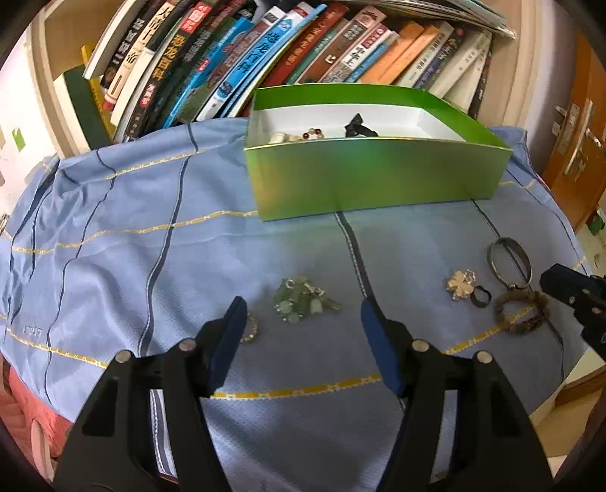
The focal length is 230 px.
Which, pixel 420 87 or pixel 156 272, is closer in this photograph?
pixel 156 272

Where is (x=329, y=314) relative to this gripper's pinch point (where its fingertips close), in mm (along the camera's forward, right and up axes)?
(21, 18, -15)

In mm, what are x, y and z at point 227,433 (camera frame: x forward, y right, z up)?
(95, -44, -112)

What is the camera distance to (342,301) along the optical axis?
156 millimetres

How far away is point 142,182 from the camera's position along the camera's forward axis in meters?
0.271

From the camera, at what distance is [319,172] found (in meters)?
0.172

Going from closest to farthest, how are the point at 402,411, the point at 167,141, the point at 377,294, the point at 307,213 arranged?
1. the point at 402,411
2. the point at 377,294
3. the point at 307,213
4. the point at 167,141

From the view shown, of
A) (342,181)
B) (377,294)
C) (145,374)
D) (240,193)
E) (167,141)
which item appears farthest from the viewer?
(167,141)

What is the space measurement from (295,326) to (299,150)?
0.120 metres

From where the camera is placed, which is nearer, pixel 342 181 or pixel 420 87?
pixel 342 181

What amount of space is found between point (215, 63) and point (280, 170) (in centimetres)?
23.9

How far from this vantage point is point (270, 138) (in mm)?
314

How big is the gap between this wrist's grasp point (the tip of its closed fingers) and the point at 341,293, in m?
0.041

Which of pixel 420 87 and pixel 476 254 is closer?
pixel 476 254

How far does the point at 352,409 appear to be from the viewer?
0.357 ft

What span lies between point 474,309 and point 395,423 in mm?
105

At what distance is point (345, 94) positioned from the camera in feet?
0.974

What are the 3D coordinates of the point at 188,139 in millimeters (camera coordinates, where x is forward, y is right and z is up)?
(292, -171, 151)

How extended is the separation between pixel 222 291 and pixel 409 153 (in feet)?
0.595

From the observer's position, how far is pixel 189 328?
0.140 meters

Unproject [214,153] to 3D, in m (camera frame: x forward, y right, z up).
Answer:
(0.290, -0.124, 0.122)

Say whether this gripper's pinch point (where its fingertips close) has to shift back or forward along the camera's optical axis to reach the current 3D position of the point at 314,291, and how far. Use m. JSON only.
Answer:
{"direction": "forward", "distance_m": 0.028}

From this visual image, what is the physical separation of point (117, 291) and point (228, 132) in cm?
26.1

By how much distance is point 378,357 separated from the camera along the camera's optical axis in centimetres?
8.5

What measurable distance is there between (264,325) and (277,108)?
0.984 ft

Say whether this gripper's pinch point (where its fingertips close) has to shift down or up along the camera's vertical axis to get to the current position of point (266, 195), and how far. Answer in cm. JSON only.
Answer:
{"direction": "up", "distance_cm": 7.1}

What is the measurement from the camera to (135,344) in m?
0.125
